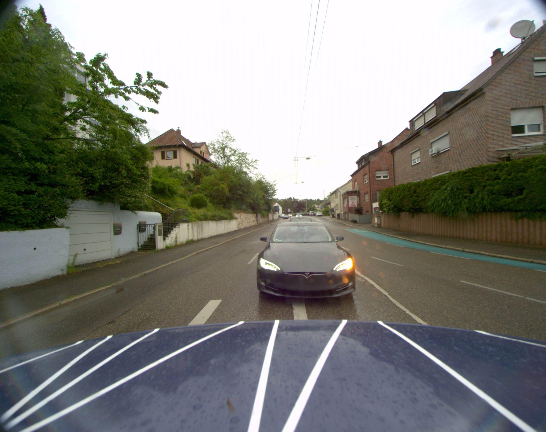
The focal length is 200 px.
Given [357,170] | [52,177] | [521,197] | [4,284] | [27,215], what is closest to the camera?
[4,284]

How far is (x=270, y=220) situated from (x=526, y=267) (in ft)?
154

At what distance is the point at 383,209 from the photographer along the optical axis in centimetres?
1908

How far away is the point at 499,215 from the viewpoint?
9765 mm

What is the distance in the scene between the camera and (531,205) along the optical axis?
8617 mm

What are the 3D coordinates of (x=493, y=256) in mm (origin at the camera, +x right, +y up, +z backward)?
(8724, -1614, -7682)

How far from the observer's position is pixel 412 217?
15.0 metres

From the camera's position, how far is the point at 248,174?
115ft

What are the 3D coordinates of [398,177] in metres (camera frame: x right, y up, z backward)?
(13.59, 4.19, -21.48)

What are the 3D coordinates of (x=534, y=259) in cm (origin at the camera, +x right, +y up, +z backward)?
(965, -160, -713)

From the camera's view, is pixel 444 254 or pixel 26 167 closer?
pixel 26 167

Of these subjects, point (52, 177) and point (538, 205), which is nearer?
point (52, 177)

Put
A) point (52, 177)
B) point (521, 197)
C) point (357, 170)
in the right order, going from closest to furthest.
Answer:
point (52, 177) < point (521, 197) < point (357, 170)

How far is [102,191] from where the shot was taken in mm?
8920

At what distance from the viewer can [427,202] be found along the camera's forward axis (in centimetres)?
1293

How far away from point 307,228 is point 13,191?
746cm

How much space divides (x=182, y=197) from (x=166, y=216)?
19.2 ft

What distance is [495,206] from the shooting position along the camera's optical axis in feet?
31.6

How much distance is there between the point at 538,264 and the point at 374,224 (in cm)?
1598

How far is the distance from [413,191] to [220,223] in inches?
632

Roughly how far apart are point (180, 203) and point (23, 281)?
41.1ft

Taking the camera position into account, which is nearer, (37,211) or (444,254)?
(37,211)

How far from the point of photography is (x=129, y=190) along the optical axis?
1021 cm
